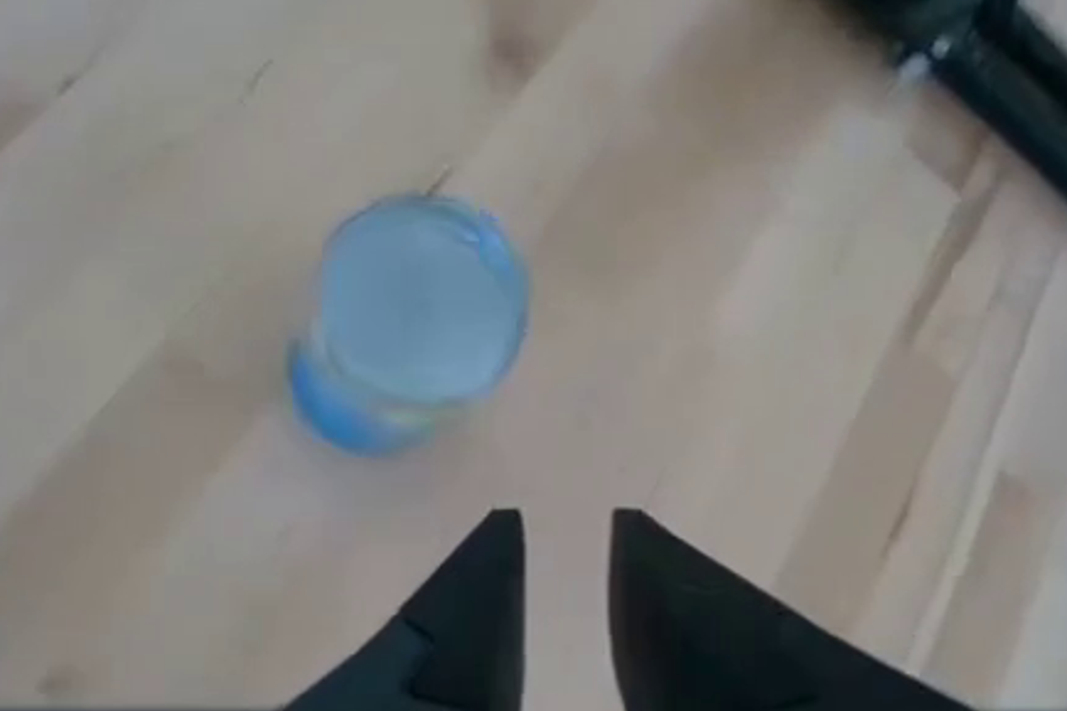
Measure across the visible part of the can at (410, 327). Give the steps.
Real size ≈ 6.3 cm
Endpoints: (318, 297), (512, 360)
Size in the image = √((512 - 318)² + (360 - 297)²) = 204 px
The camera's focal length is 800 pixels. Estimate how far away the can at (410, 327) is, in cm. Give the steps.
Distance from the camera = focal length × real size / size in the image = 800 × 6.3 / 204 = 24.7 cm
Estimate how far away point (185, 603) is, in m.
0.30
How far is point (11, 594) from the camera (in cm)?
27.9
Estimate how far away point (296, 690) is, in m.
0.30
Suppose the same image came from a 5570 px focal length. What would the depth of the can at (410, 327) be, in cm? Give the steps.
Distance from the camera = focal length × real size / size in the image = 5570 × 6.3 / 204 = 172.0 cm
